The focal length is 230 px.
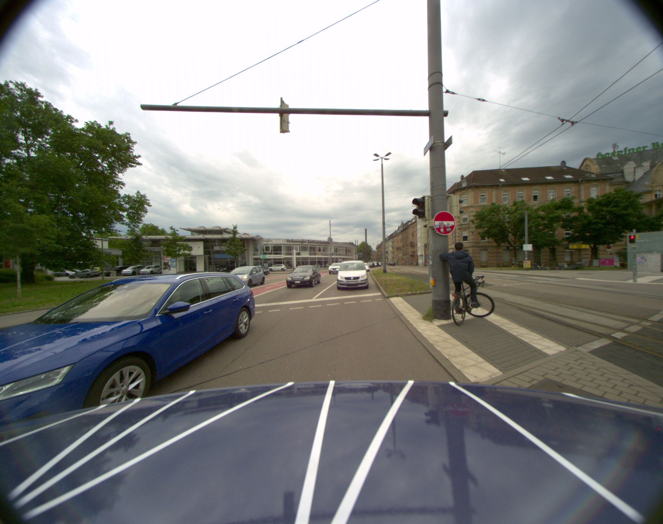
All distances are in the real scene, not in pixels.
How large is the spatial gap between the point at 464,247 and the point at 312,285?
4035cm

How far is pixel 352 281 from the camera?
504 inches

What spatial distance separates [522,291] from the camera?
11344mm

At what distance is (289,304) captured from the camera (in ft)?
31.3

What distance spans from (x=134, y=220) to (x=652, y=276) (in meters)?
47.4

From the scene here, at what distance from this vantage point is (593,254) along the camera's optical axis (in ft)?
118

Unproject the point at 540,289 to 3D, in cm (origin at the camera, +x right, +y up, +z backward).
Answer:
(1095, -130, -1227)

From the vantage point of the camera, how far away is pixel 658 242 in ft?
78.0

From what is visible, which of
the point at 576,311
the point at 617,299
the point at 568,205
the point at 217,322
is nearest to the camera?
the point at 217,322

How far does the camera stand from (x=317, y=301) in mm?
10200

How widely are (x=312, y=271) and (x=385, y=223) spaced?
15.1 m

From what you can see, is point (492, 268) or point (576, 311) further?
point (492, 268)

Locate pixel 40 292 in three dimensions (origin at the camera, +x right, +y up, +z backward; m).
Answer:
(-20.49, -1.97, -16.33)

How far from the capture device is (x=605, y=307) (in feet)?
24.6

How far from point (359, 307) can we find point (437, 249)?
56033 mm

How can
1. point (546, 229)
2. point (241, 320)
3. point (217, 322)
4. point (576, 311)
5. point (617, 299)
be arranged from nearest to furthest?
point (217, 322) < point (241, 320) < point (576, 311) < point (617, 299) < point (546, 229)

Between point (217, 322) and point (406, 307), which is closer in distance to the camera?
point (217, 322)

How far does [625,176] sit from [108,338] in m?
88.8

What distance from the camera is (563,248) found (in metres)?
42.3

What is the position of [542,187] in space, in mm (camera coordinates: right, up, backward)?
(38360, 13972, -42565)

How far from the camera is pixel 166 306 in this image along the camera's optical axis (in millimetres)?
3218

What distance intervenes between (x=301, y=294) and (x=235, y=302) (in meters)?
7.81

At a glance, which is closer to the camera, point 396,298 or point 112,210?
point 396,298
